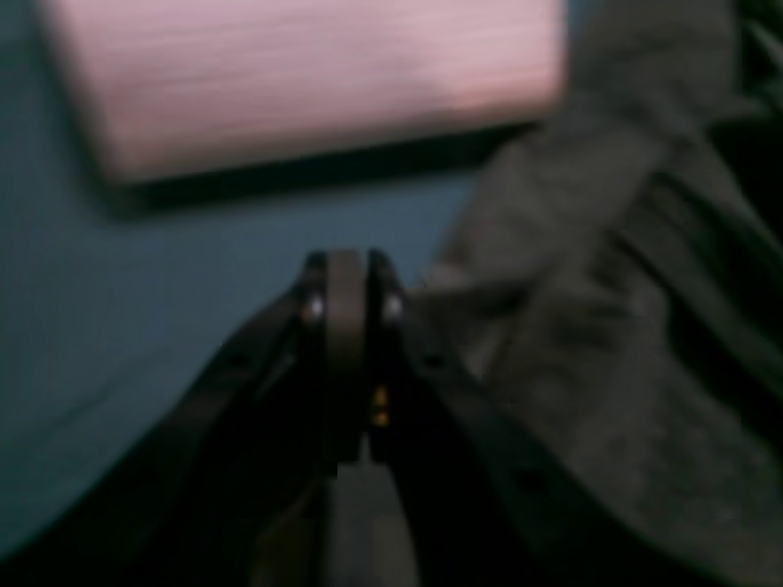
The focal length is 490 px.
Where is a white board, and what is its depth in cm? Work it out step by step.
Location: (309, 81)
Edges: (70, 91), (562, 91)
Span in pixels = 562 - 70 = 492 px
Real span ≈ 14.0 cm
Depth = focal length * real span / span in pixels = 490 * 14.0 / 492 = 13.9 cm
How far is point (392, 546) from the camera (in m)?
0.150
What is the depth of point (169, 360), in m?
0.149
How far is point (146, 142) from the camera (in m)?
0.138
